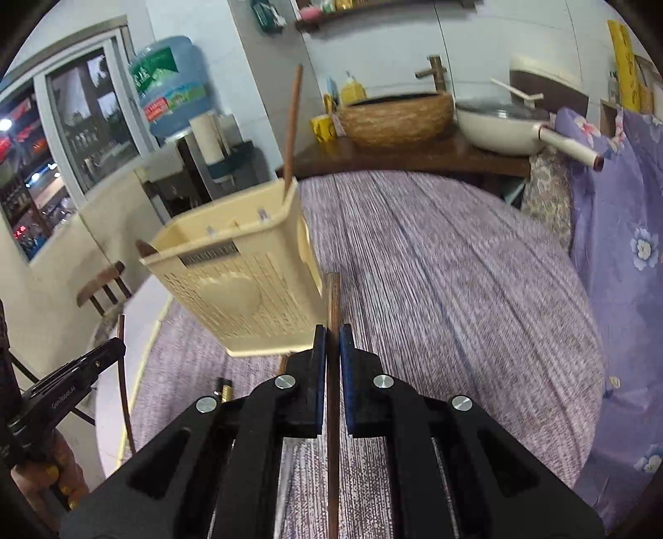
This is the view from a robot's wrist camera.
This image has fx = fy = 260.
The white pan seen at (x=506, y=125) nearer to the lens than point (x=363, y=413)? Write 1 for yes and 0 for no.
0

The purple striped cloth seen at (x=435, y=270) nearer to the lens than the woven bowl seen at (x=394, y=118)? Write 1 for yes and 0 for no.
1

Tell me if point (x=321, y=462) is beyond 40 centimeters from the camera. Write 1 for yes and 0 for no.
0

